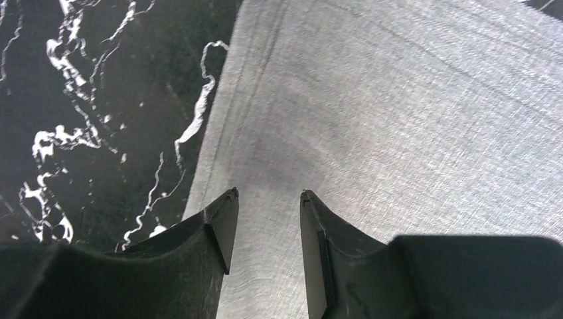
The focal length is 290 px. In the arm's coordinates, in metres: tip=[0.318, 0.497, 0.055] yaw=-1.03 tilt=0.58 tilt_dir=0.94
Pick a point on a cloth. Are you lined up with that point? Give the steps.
Cloth: at (388, 109)
Where the gripper would land: (280, 175)
Offset right in the picture ≈ 0.058 m
Offset up in the picture ≈ 0.042 m
Picture right, in the arm's axes = (cos(yaw), sin(yaw)) = (cos(-1.03), sin(-1.03)) = (0.515, -0.857)
Picture up, in the arm's axes = (-sin(yaw), cos(yaw)) = (0.857, 0.515)
Move = offset right · picture right + offset up · picture up = 0.058 · (0.515, -0.857) + 0.042 · (0.857, 0.515) = (0.066, -0.028) m
New position = tip + move = (0.318, 0.497) + (0.066, -0.028) = (0.384, 0.469) m
Distance to move = √(0.066² + (-0.028)²) = 0.072 m
Lined up (within 0.02 m)? 0.072 ≥ 0.02, so no
